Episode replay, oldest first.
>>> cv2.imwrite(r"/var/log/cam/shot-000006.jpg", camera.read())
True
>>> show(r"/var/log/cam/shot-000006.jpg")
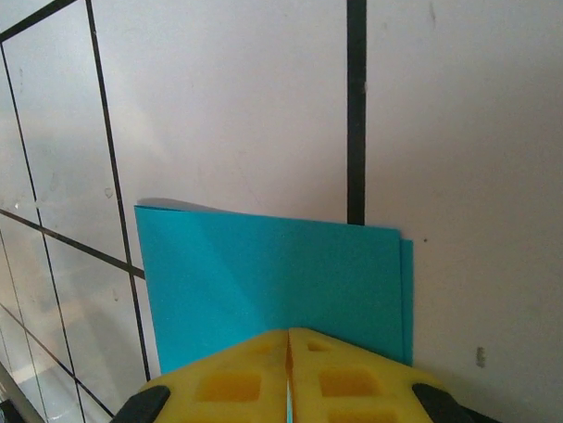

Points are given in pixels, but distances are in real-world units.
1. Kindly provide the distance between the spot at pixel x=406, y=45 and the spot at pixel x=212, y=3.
2.0 inches
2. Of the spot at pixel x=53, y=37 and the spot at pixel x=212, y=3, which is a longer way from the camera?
the spot at pixel x=53, y=37
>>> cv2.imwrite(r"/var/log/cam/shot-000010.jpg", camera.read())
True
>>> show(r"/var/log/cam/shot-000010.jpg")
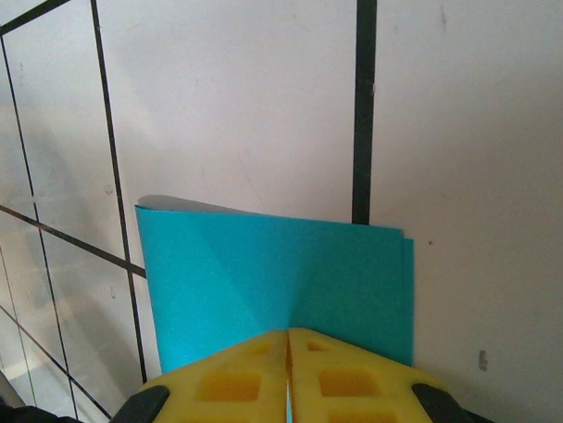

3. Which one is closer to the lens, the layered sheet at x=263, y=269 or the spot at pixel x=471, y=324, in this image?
the spot at pixel x=471, y=324
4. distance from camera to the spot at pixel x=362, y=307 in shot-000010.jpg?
3.1 inches
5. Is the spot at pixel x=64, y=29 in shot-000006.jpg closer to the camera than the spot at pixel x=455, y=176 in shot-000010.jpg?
nope
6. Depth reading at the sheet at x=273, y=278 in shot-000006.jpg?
3.7 inches
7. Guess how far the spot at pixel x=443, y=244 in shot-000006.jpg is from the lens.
2.5 inches
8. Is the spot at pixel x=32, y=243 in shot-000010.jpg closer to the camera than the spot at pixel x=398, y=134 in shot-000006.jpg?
nope
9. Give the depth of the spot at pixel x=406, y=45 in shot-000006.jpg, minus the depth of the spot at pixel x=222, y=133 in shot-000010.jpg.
-1.3 inches
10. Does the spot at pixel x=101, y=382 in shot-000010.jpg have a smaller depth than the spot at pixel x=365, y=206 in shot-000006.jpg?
nope
